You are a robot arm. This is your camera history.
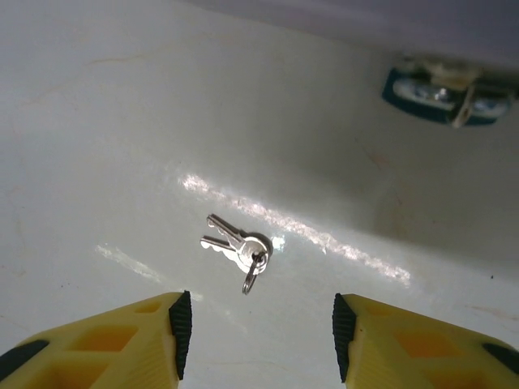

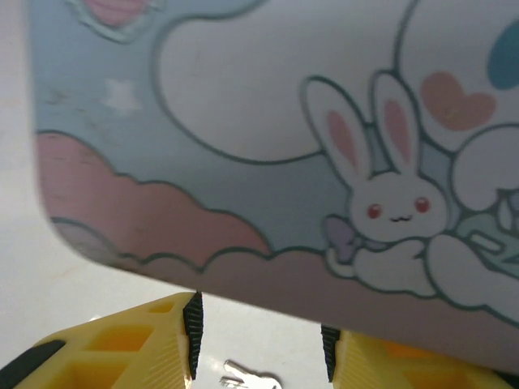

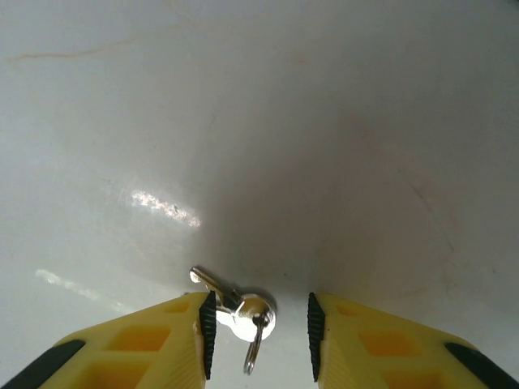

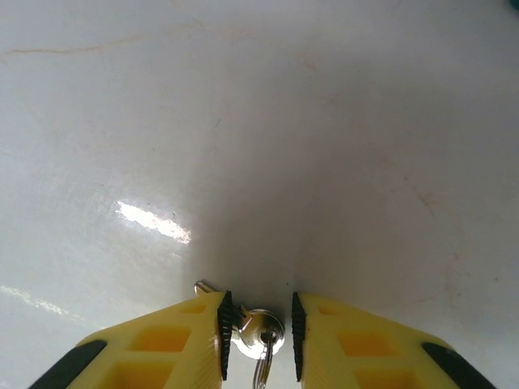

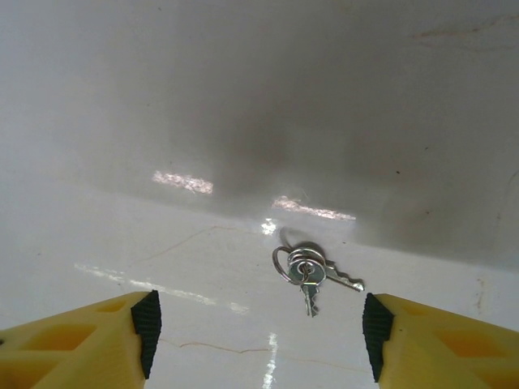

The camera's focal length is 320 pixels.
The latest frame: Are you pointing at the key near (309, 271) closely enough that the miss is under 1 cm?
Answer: no
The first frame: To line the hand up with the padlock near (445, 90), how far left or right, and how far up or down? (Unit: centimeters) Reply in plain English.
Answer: Roughly 5.2 cm right and 5.9 cm up.
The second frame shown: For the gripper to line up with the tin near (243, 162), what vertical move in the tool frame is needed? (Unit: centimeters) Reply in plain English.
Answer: It's 5.4 cm up.
